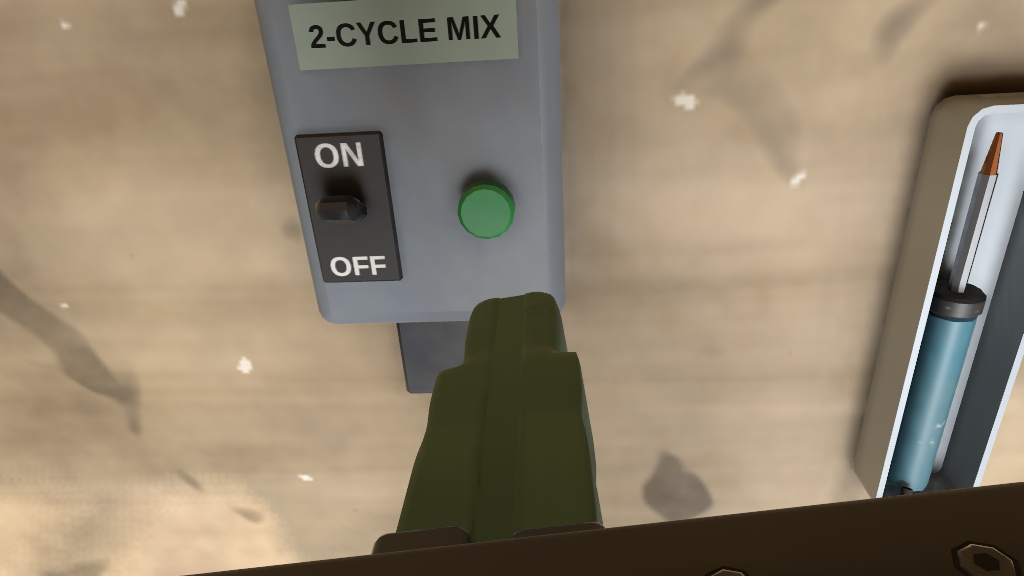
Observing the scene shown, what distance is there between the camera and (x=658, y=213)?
300 mm

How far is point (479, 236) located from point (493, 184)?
0.069ft

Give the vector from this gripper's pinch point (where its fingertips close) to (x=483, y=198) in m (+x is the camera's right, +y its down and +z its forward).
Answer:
(-0.013, -0.044, 0.085)

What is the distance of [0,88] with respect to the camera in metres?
0.290

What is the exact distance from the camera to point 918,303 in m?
0.287

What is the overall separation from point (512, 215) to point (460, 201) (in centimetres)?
2.0

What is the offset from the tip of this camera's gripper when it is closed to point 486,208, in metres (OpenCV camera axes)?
(-0.012, -0.041, 0.087)

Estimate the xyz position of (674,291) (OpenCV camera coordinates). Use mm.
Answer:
(82, 2, 317)

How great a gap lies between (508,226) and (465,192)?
0.069ft

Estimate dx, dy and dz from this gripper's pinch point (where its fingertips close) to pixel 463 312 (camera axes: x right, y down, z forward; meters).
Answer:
(-0.023, 0.000, 0.119)

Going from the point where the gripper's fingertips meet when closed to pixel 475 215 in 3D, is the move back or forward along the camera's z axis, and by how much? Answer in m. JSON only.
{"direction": "forward", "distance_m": 0.088}

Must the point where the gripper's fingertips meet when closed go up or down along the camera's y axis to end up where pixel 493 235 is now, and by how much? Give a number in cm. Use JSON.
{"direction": "up", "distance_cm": 3.1}

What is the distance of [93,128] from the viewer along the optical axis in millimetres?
296

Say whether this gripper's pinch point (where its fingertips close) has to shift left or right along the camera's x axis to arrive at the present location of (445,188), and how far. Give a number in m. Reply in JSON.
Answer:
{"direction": "left", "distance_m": 0.028}

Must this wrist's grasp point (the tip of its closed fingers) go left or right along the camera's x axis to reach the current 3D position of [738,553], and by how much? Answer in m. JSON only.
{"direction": "right", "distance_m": 0.019}

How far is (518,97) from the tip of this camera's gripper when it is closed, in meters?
0.113

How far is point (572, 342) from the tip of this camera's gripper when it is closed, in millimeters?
183

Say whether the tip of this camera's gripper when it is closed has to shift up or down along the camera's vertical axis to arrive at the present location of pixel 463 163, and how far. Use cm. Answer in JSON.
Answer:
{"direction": "up", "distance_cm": 5.9}

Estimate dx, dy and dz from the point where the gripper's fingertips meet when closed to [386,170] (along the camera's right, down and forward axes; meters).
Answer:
(-0.051, -0.056, 0.092)

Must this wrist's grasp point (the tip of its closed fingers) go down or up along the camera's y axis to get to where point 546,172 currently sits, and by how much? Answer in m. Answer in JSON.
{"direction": "up", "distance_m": 0.055}
